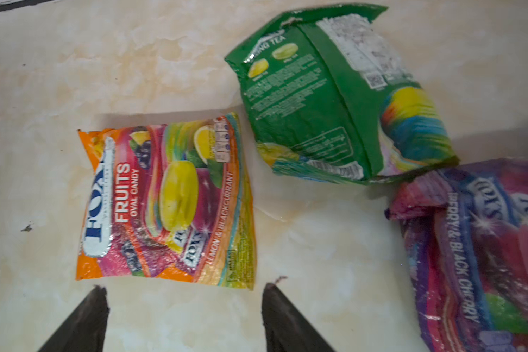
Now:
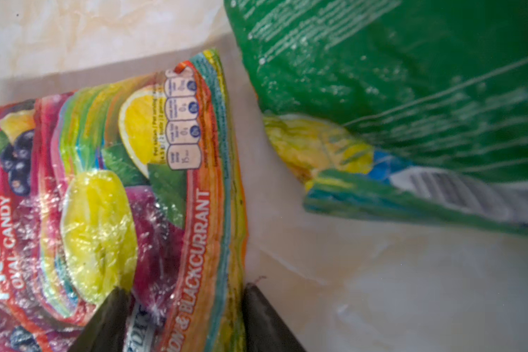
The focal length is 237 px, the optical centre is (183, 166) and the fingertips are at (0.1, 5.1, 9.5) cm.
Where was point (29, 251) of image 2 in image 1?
[143, 196]
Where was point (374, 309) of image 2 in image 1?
[305, 231]
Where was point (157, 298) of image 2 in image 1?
[206, 224]
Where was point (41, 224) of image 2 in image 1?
[152, 183]
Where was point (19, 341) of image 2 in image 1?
[126, 249]
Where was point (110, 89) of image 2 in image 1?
[187, 125]
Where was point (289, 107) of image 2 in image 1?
[268, 139]
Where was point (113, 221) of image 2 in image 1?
[188, 184]
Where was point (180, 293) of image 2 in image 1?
[219, 218]
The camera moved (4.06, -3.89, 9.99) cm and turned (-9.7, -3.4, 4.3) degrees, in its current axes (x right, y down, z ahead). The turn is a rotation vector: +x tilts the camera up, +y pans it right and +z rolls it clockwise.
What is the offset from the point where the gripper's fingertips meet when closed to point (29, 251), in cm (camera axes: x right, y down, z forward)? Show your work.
In image 1: (143, 196)
Lens distortion: small
Corrected for the turn = (143, 196) rotated by (9.7, 3.4, -4.3) degrees = (158, 158)
Parallax in x = 158 - 29 = 129 px
Pixels from centre = 158 - 183 = -25 px
Depth = (focal length * move right - pixels from centre * move ahead) / parallax = (237 * 4.06 - (-25) * 9.99) / 129 = (962.22 - (-249.75)) / 129 = 1211.97 / 129 = 9.4 cm
Right of the camera: about -6.1 cm
Down from the camera: about 3.2 cm
Offset = (right, down, depth) - fingertips = (-6.1, 3.2, 9.4) - (0.1, 5.1, 9.5) = (-6.2, -1.9, -0.1) cm
Is that point where the fingertips would close? no
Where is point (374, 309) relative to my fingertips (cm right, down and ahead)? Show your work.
In image 1: (305, 231)
Lens distortion: small
Corrected for the turn = (305, 231) rotated by (9.7, 3.4, -4.3) degrees = (323, 181)
Parallax in y = 181 - 309 = -128 px
Pixels from centre = 181 - 166 = 15 px
Depth = (focal length * move down - pixels from centre * move ahead) / parallax = (237 * (-3.89) - 15 * 9.99) / (-128) = (-921.93 - 149.85) / (-128) = -1071.78 / (-128) = 8.4 cm
Right of the camera: about 6.8 cm
Down from the camera: about 4.7 cm
Offset = (right, down, depth) - fingertips = (6.8, 4.7, 8.4) - (0.1, 5.1, 9.5) = (6.7, -0.4, -1.1) cm
Is that point where the fingertips would close? no
